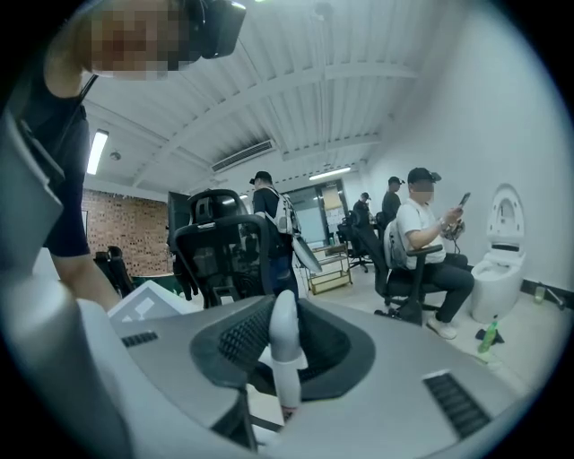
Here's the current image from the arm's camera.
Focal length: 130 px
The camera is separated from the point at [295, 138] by 254cm.
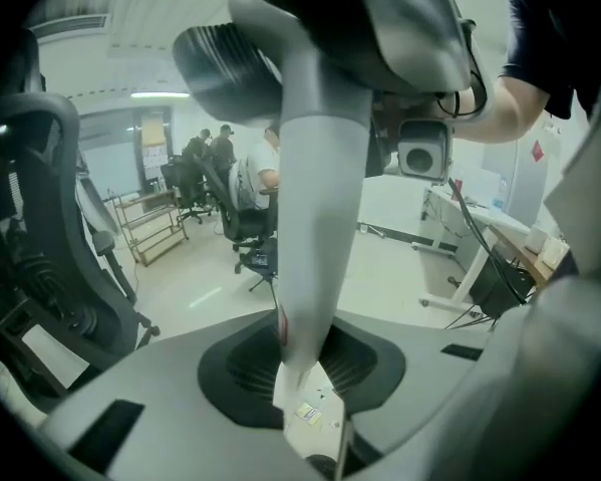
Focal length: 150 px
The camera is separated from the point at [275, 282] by 119cm.
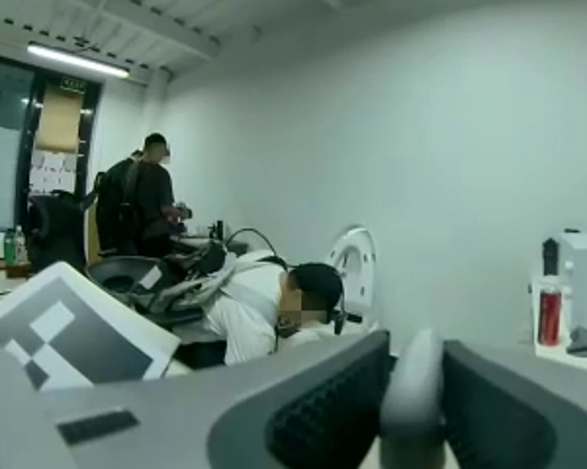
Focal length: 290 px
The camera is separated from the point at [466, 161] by 140cm.
